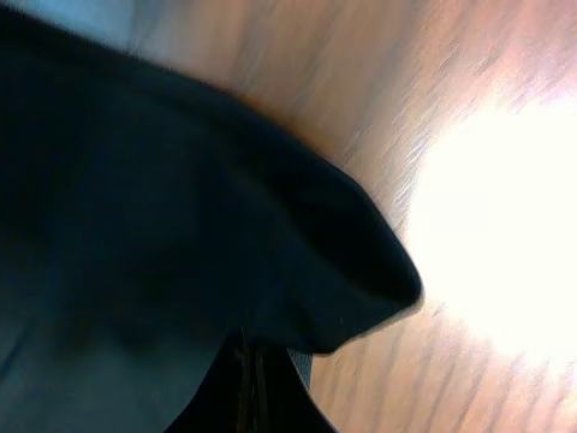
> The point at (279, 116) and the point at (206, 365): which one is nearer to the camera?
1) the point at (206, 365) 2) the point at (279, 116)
2)
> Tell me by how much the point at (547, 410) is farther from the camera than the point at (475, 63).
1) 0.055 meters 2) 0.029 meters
2)
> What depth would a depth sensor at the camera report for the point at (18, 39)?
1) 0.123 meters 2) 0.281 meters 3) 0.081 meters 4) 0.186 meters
3)
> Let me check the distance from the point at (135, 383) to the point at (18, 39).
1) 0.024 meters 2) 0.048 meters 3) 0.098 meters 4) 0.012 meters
3)
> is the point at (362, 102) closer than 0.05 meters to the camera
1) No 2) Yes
1)
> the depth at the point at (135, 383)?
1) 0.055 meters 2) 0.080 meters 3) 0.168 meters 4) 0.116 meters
4)
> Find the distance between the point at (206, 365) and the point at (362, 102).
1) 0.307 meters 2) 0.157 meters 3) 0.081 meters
3)
